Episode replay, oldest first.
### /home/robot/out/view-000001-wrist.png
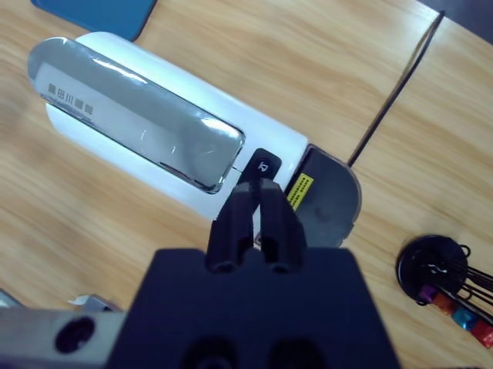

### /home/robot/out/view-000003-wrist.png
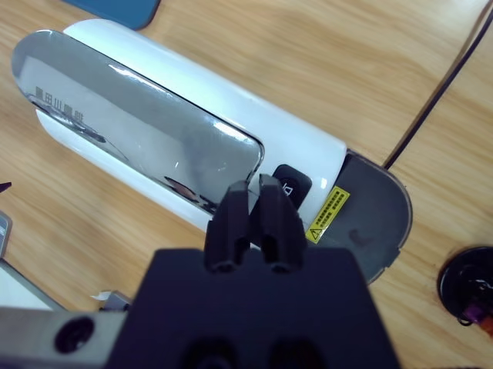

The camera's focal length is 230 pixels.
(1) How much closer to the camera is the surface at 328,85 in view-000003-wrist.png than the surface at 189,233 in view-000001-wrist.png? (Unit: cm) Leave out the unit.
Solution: 7.7
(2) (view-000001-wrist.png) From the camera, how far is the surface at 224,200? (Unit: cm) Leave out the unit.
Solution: 16.1
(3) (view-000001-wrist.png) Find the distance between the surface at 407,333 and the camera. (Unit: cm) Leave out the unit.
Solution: 37.3
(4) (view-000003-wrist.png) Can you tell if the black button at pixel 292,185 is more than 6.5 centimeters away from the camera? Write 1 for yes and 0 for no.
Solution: 1
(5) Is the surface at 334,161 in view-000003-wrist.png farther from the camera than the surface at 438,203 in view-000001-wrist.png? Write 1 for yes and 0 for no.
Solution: 0
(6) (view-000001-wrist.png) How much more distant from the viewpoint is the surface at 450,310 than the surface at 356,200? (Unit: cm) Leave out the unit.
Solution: 8.3
